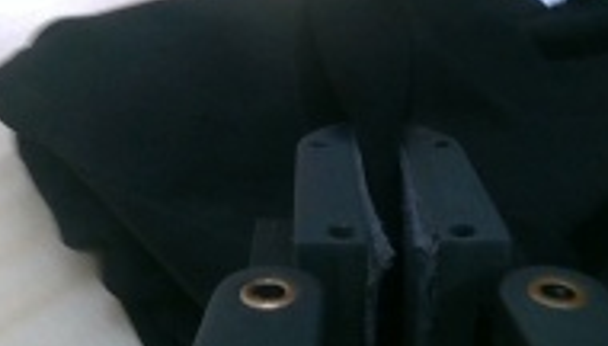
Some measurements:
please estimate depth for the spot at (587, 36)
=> 19.9 centimetres.
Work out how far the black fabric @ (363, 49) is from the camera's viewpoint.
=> 11.4 centimetres.
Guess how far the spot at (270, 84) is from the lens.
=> 20.6 centimetres.
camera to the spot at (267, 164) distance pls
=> 19.0 centimetres.
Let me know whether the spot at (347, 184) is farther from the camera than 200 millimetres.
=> Nope.
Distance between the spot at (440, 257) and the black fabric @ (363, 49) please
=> 4.8 centimetres.
